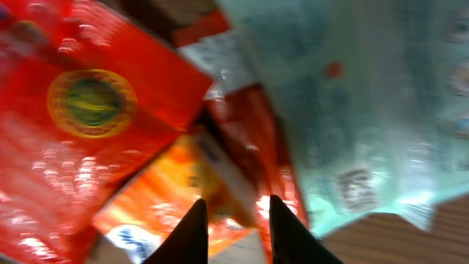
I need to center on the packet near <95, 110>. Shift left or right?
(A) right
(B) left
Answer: (B)
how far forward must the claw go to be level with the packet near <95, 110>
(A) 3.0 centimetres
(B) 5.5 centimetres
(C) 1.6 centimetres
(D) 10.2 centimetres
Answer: (C)
